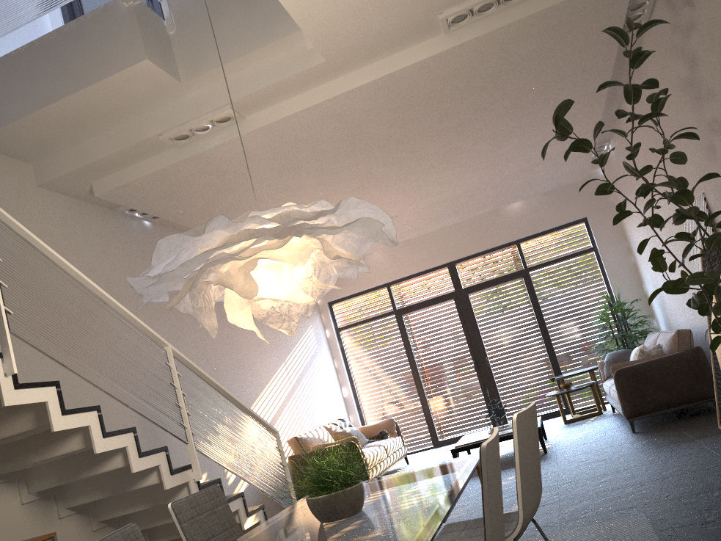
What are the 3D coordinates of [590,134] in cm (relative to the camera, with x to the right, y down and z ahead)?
(279, -164, 799)

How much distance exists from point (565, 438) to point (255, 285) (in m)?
6.39

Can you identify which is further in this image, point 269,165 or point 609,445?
point 609,445

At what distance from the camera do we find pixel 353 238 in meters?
2.73

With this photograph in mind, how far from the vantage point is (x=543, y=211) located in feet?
34.7

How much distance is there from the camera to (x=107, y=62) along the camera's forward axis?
4.61 meters

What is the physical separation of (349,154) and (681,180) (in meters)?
3.08

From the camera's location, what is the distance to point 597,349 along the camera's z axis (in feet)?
33.6

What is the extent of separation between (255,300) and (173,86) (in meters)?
2.99

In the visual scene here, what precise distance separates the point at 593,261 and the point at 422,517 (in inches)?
359

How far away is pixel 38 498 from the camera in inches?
170

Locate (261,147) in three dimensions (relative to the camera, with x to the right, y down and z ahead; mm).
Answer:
(-850, -1054, 5637)

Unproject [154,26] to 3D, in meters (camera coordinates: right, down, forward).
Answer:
(-1.49, -1.76, 4.81)

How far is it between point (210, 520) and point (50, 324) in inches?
58.3

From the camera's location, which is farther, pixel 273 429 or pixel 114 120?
pixel 273 429

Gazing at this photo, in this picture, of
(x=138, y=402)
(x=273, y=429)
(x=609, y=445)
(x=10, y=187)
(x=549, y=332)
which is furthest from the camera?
(x=549, y=332)

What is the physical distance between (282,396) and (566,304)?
486 cm

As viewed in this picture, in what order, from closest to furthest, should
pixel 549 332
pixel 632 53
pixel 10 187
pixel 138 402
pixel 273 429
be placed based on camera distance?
pixel 138 402
pixel 632 53
pixel 10 187
pixel 273 429
pixel 549 332

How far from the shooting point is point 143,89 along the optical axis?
4867 mm

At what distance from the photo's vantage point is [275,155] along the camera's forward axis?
590 centimetres

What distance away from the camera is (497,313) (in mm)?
10748

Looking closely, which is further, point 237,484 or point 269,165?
point 237,484

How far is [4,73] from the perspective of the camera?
4.85 metres
